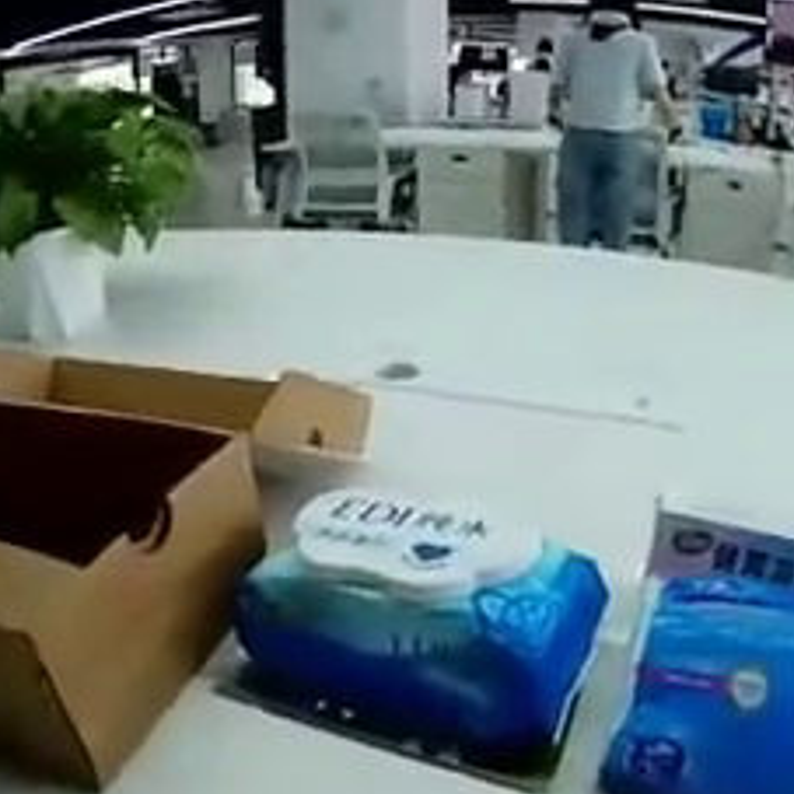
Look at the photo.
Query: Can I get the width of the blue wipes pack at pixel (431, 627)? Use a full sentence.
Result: The real-world width of the blue wipes pack at pixel (431, 627) is close to 0.140 metres.
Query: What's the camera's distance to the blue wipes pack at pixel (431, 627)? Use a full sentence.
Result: The distance from the camera to the blue wipes pack at pixel (431, 627) is 0.280 metres.
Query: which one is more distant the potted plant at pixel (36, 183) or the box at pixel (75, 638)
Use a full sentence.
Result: Seen from the camera, of the potted plant at pixel (36, 183) and the box at pixel (75, 638) the further one is the potted plant.
